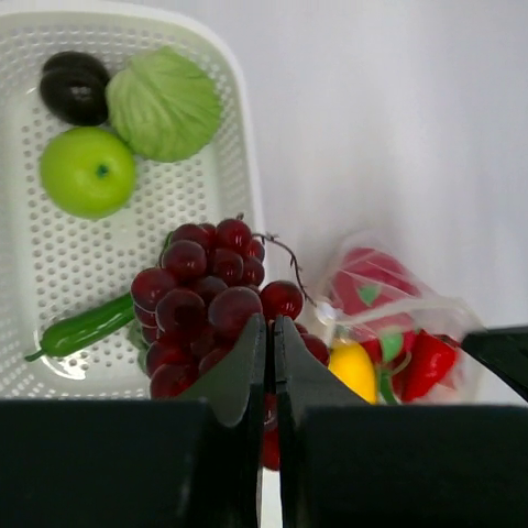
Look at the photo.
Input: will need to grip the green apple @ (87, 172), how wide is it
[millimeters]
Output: 76 mm
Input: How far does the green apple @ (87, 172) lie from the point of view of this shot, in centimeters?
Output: 34.9 cm
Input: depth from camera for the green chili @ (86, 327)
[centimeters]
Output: 38.8 cm
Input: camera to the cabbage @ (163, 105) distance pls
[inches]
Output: 14.3 in
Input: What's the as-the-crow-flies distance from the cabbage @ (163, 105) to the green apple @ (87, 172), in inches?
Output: 3.3 in
